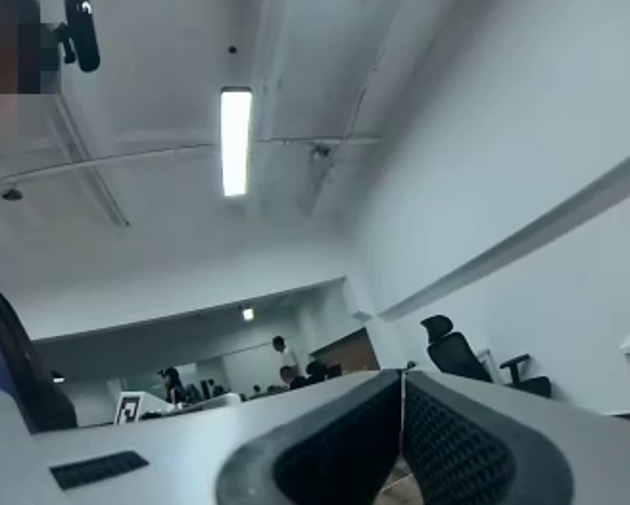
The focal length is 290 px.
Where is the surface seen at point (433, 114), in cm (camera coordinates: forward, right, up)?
(203.4, 90.5, 112.4)

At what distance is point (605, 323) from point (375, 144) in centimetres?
267.8

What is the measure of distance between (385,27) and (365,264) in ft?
8.708

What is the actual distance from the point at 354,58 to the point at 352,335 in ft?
13.951

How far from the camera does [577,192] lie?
3.523 ft

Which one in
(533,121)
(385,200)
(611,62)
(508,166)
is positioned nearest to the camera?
(611,62)

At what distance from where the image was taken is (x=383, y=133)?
9.198 ft

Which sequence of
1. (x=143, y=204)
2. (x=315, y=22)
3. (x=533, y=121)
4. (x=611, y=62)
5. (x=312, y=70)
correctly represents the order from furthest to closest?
(x=143, y=204)
(x=312, y=70)
(x=315, y=22)
(x=533, y=121)
(x=611, y=62)

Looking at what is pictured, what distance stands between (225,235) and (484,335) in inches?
128.70

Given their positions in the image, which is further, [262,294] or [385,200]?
[262,294]

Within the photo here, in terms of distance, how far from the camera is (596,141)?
912mm

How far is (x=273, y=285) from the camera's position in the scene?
3743 millimetres

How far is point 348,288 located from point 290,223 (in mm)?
1206

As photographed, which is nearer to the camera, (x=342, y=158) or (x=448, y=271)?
(x=448, y=271)

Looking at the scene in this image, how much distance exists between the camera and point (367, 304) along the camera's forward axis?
3755 millimetres

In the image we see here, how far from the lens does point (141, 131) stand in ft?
8.446

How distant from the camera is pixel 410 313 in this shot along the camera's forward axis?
3.184 meters

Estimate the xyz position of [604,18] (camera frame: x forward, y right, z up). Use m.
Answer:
(0.673, 1.301, 1.156)

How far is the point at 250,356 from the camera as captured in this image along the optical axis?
524.2cm

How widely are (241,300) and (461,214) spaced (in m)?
2.746

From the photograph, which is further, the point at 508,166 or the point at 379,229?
the point at 379,229

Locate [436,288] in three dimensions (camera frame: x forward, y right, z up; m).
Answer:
(2.638, 1.168, -0.373)

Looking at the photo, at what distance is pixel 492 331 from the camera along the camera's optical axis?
2.016 metres
